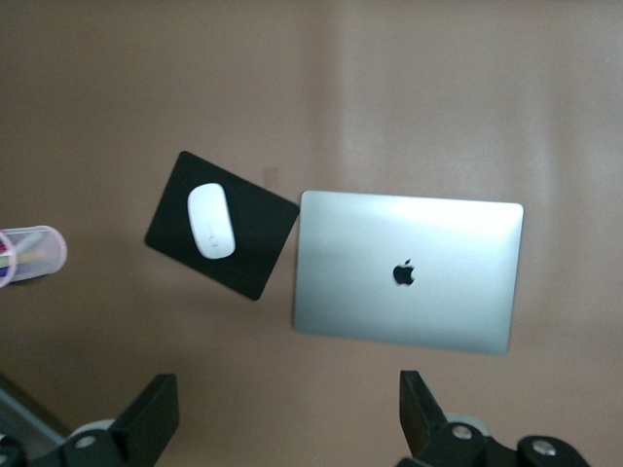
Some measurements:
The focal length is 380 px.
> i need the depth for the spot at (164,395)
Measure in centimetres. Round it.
The distance from the camera to the spot at (164,395) is 14 cm.
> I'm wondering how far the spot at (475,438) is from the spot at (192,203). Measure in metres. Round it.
As the crow flies, the spot at (192,203) to the spot at (475,438) is 0.52 m.
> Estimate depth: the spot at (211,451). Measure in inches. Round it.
The z-distance from the camera to the spot at (211,451) is 24 in.
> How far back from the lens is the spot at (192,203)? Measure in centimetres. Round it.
The spot at (192,203) appears at a camera distance of 56 cm.
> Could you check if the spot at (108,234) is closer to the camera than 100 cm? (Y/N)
Y
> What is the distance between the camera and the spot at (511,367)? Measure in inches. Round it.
The spot at (511,367) sits 21 in from the camera.
